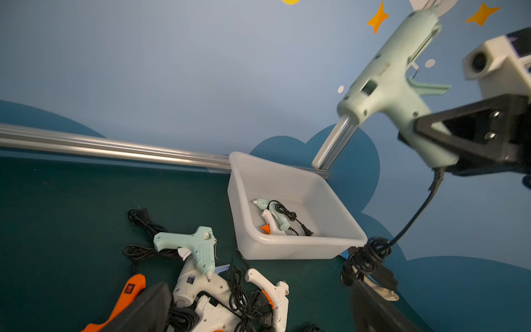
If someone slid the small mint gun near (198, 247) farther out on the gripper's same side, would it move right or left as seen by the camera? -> Left.
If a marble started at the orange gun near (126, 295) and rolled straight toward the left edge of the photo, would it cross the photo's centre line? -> No.
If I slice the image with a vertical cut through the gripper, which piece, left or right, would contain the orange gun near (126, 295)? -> Left.
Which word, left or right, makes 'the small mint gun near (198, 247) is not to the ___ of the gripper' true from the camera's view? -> Right.
